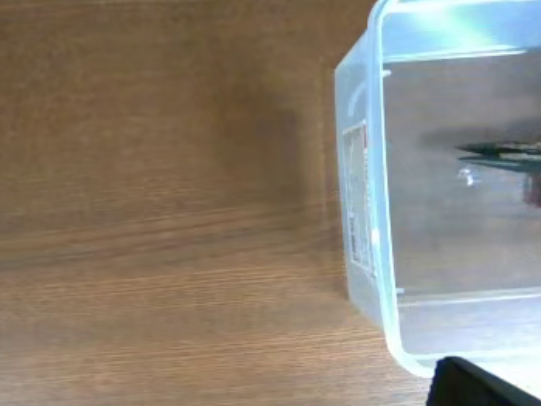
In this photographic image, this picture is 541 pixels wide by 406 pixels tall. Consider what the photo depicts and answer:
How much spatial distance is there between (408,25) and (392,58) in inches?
2.34

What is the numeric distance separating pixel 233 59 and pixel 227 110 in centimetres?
3.3

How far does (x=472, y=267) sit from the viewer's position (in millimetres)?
355

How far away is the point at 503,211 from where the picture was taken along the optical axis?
35.7 cm

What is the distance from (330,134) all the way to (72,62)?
0.17 meters

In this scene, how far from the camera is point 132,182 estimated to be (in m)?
0.32

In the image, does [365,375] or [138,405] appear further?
[365,375]

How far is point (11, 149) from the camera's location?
30.4cm

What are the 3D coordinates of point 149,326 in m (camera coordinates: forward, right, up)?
(0.319, -0.079, -0.080)

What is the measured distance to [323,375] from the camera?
13.34 inches

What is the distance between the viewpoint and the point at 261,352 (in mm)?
332

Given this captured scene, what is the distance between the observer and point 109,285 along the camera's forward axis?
315 mm

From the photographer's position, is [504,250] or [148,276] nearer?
[148,276]

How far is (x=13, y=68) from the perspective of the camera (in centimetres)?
30.3

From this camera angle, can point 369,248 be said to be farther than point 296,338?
No

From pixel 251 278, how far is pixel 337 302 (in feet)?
0.19

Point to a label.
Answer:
[358,194]

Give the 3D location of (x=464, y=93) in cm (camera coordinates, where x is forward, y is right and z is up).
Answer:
(35.2, 12.5, 7.2)
